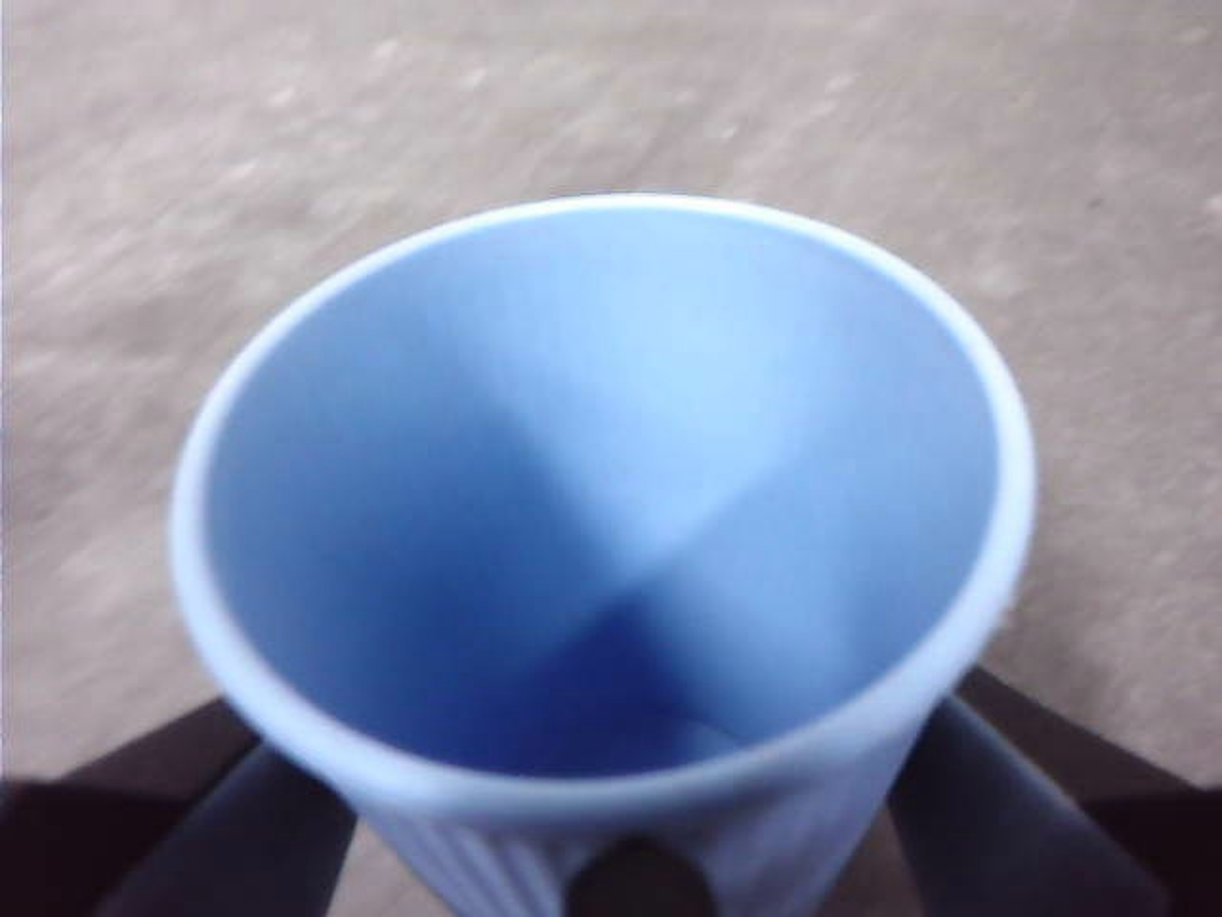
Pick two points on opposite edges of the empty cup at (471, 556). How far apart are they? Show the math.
Physical size ≈ 7.1 cm
Edge pixels: (170, 556), (1024, 556)
Size in pixels = 1024 − 170 = 854 px
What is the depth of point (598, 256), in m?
0.116
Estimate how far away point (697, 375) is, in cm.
12.3
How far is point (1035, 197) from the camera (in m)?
0.315
